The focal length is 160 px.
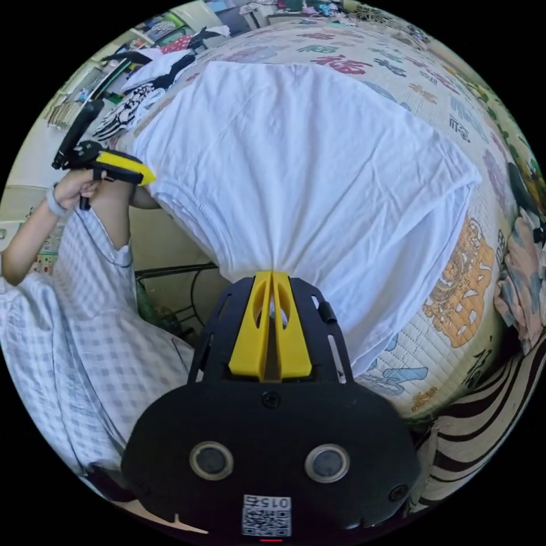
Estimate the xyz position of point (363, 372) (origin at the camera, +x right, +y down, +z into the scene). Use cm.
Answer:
(11.8, 12.5, 17.1)

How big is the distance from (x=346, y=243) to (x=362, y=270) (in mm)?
33

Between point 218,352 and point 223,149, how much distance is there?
9.74 inches

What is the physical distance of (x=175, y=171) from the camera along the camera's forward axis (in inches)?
8.15

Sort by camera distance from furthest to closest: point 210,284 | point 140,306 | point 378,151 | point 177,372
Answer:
point 210,284, point 140,306, point 177,372, point 378,151

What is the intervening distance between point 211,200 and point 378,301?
0.239m

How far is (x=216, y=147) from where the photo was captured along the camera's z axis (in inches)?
7.09

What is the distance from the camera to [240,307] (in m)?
0.087

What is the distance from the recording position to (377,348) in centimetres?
15.1

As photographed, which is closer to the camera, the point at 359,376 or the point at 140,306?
the point at 359,376

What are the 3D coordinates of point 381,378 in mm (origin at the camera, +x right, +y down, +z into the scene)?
(141, 133, 158)

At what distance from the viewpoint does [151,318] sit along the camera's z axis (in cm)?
26.3

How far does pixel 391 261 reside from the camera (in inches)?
5.72

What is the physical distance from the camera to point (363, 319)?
16.0 cm

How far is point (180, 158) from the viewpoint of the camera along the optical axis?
201mm

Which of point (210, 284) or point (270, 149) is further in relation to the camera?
point (210, 284)

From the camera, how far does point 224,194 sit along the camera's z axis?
0.607 feet

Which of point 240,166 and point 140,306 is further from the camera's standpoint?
point 140,306

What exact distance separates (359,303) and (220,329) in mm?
148

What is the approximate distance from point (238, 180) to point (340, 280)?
0.171 metres

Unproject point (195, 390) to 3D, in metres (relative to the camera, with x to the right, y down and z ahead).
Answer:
(-0.028, 0.041, 0.045)

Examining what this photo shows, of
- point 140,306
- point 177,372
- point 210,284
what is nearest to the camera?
point 177,372

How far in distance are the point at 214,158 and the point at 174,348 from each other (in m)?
0.286
